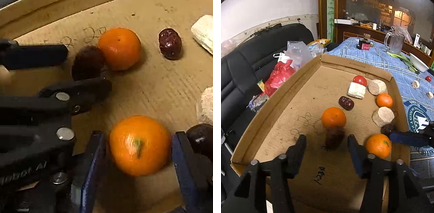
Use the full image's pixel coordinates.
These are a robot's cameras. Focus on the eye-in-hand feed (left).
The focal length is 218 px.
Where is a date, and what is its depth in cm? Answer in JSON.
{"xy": [89, 63], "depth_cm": 14.4}
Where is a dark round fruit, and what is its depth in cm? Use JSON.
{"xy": [206, 141], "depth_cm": 11.8}
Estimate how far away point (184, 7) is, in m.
0.221
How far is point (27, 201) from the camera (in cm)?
6.3
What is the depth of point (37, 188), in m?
0.066
